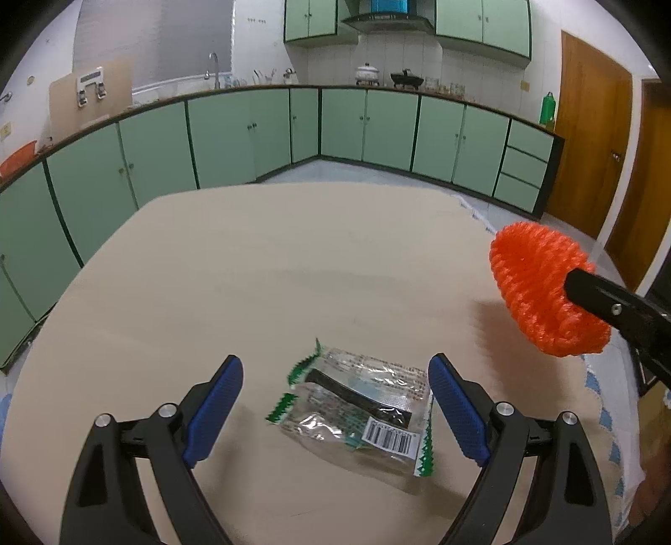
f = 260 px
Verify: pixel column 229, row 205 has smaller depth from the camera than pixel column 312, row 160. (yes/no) Yes.
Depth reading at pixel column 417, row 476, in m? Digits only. 0.100
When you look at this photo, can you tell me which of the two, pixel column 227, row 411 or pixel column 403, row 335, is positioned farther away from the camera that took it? pixel column 403, row 335
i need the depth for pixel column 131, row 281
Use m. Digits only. 0.200
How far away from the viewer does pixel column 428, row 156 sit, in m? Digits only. 1.780
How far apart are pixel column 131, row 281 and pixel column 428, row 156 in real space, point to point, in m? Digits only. 2.114
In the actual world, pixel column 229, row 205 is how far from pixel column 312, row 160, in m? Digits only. 2.198
